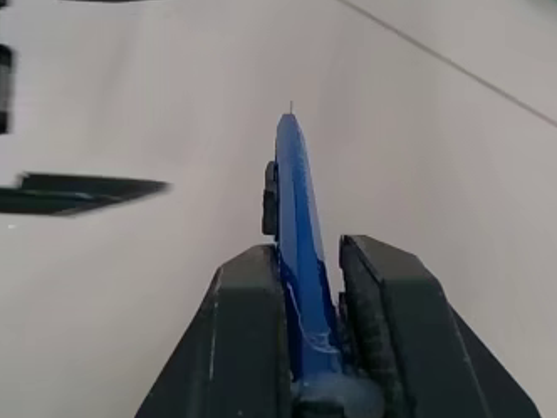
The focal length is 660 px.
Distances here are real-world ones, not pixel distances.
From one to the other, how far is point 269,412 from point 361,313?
0.022m

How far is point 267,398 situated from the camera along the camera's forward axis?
6.1 centimetres

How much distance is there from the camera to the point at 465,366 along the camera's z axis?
2.60 inches

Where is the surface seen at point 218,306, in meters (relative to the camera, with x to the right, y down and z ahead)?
(-0.007, 0.011, 0.073)

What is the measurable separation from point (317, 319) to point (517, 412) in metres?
0.023

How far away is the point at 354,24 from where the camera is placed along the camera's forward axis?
39.1 centimetres

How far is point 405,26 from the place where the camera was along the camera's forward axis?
0.377 metres

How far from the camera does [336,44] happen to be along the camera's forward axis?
38.7 centimetres

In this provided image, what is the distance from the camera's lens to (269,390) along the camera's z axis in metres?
0.062

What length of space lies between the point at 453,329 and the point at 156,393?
31 mm

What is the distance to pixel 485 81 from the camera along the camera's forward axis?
0.334 metres

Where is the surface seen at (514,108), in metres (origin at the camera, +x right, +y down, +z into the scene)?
(0.114, -0.049, 0.322)

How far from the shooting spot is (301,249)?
86 mm

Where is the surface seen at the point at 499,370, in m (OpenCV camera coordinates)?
(0.022, 0.016, 0.067)

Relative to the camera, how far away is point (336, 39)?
1.277ft
